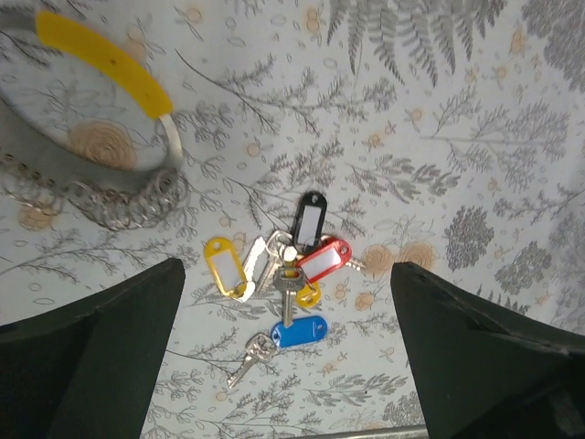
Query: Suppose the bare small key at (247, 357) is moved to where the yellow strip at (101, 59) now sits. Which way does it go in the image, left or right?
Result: Left.
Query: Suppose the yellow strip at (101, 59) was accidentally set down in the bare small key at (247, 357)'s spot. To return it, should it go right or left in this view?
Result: Left.
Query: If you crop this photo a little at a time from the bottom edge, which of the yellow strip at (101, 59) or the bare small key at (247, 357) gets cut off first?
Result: The bare small key.
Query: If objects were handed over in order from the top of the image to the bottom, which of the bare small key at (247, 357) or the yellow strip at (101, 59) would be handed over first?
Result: The yellow strip.
